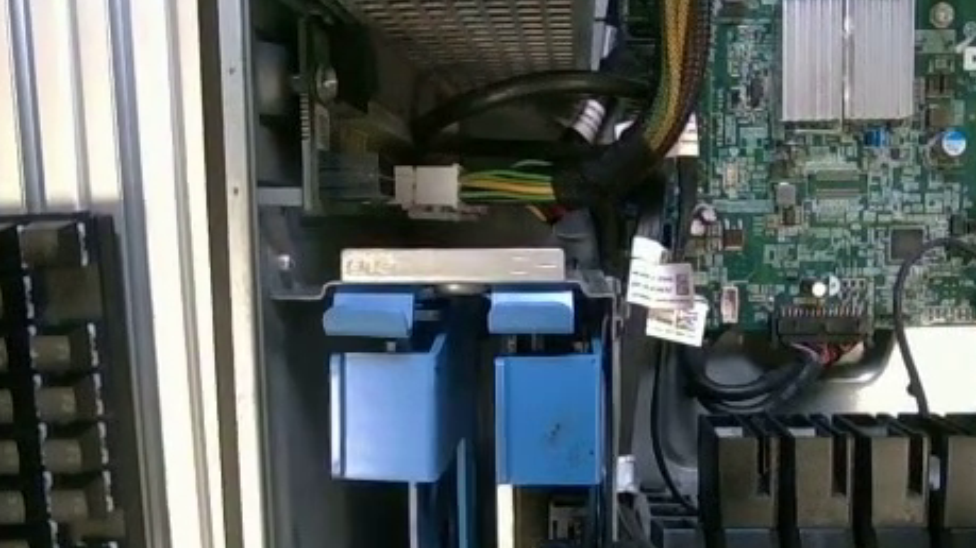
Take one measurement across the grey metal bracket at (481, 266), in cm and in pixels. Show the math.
Real size ~ 4.5 cm
Endpoints: (341, 268), (564, 266)
Size in pixels = sqrt((564 - 341)**2 + (268 - 266)**2) = 223 px
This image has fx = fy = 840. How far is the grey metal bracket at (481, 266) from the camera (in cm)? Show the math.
Distance = focal length * real size / size in pixels = 840 * 4.5 / 223 = 17.0 cm
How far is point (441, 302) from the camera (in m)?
0.178
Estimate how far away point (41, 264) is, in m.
0.307
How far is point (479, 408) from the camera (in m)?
0.200
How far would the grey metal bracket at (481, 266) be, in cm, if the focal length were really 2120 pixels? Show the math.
Distance = focal length * real size / size in pixels = 2120 * 4.5 / 223 = 42.8 cm
